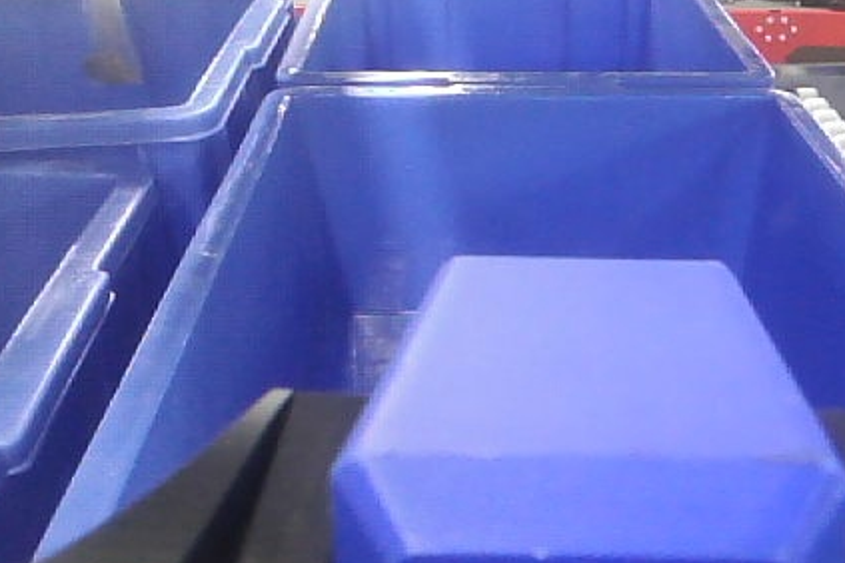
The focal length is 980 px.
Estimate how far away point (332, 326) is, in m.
0.681
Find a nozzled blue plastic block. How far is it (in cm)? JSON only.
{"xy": [210, 26], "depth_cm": 85.4}
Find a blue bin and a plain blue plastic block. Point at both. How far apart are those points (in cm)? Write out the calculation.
Blue bin: pixel (410, 10), depth ≈ 106.0 cm
Plain blue plastic block: pixel (588, 472), depth ≈ 7.9 cm
Difference across the image ≈ 32.6 cm
Depth difference = 106.0 - 7.9 = 98.1 cm
Straight-line distance = sqrt(difference across the image^2 + depth difference^2) = sqrt(32.6^2 + 98.1^2) = 103.4 cm
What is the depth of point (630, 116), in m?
0.671
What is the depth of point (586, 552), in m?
0.070
